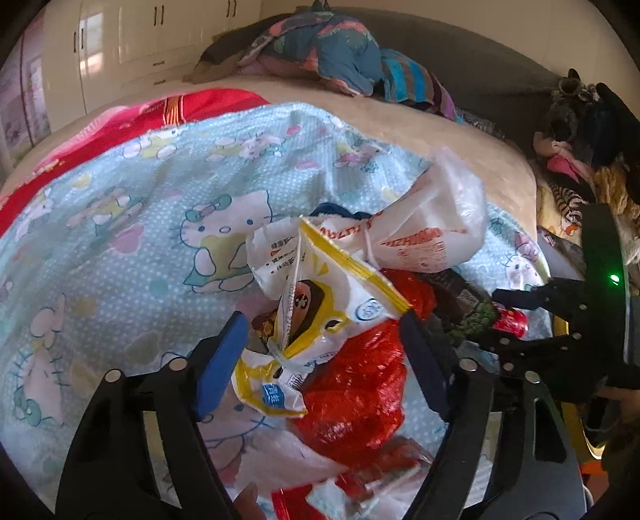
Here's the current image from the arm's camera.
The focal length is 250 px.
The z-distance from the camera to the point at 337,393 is 11.7cm.
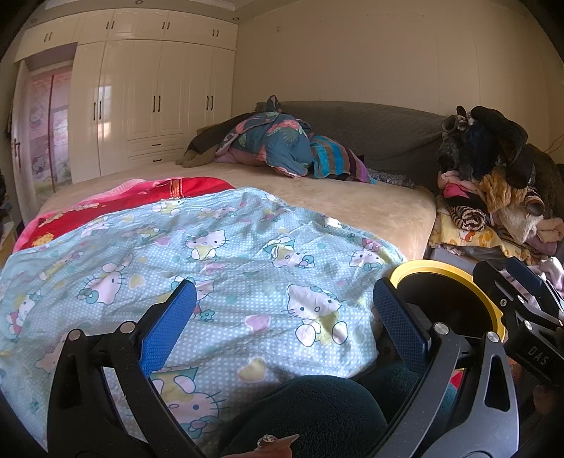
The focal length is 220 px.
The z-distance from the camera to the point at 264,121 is 136.4cm.
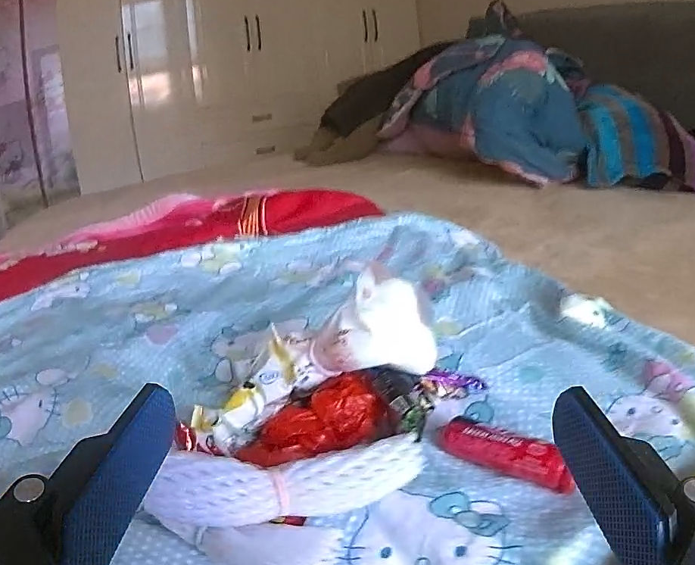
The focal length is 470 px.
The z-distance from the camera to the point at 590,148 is 102.4cm.
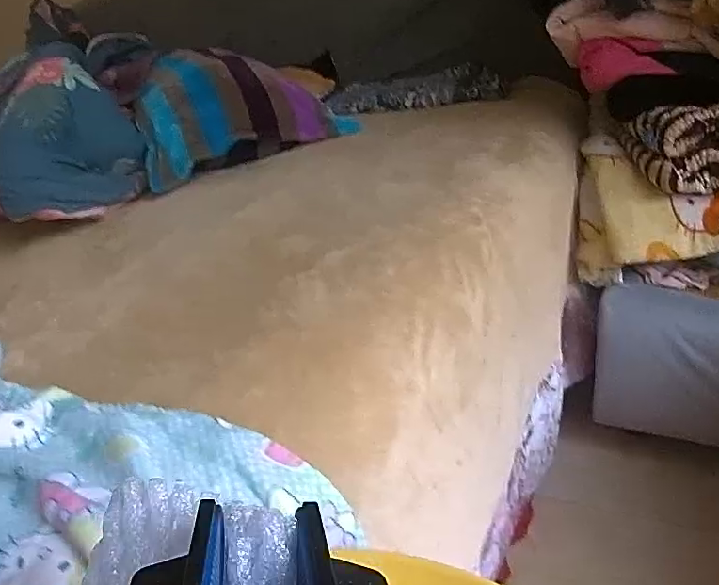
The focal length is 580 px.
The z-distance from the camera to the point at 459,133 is 91.3cm.
